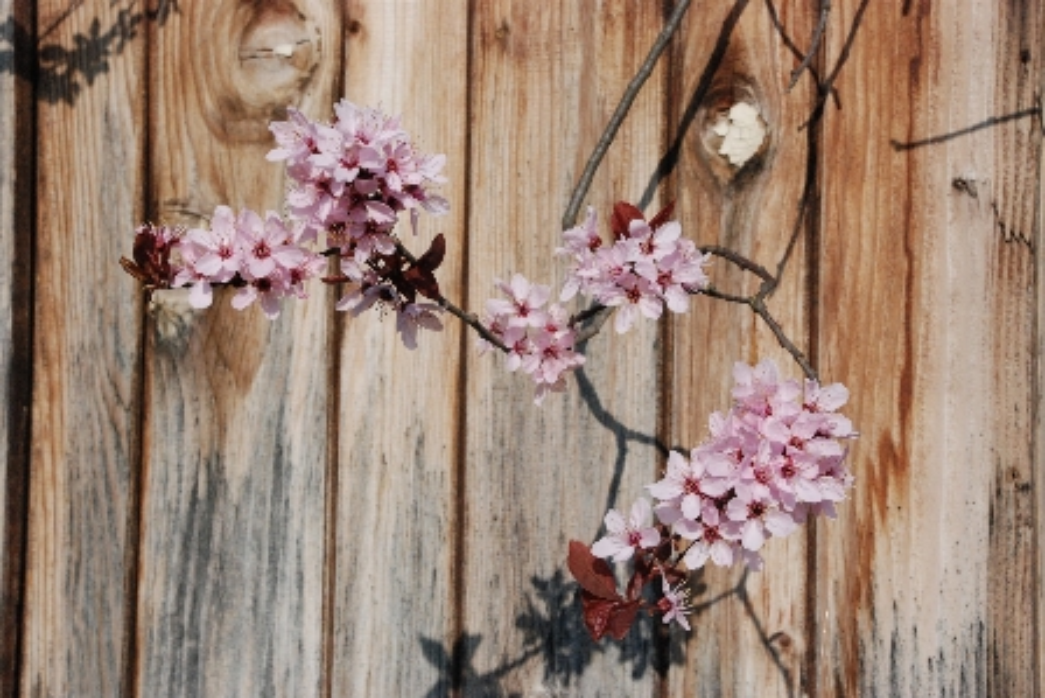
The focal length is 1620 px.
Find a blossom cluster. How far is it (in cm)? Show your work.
Pixel: (320, 211)
Edges: (136, 276), (442, 180)
Size in the image = sqrt((442 - 136)^2 + (276 - 180)^2) = 321 px
Real size: about 10.7 cm
Distance = focal length * real size / size in the image = 1620 * 10.7 / 321 = 54.0 cm
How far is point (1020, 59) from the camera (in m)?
0.644
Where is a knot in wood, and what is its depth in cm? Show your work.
Pixel: (733, 131)
Edges: (733, 75), (735, 185)
Size in the image = sqrt((735 - 733)^2 + (185 - 75)^2) = 110 px
Real size: about 4.4 cm
Distance = focal length * real size / size in the image = 1620 * 4.4 / 110 = 64.8 cm
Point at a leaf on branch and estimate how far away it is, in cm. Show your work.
Pixel: (600, 596)
Edges: (572, 542), (621, 638)
Size in the image = sqrt((621 - 572)^2 + (638 - 542)^2) = 108 px
Real size: about 3.8 cm
Distance = focal length * real size / size in the image = 1620 * 3.8 / 108 = 57.0 cm
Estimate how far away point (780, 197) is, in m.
0.649
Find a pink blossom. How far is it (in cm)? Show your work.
Pixel: (628, 533)
Edges: (595, 556), (651, 512)
Size in the image = sqrt((651 - 595)^2 + (556 - 512)^2) = 71 px
Real size: about 2.6 cm
Distance = focal length * real size / size in the image = 1620 * 2.6 / 71 = 59.3 cm
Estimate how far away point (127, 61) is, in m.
0.660
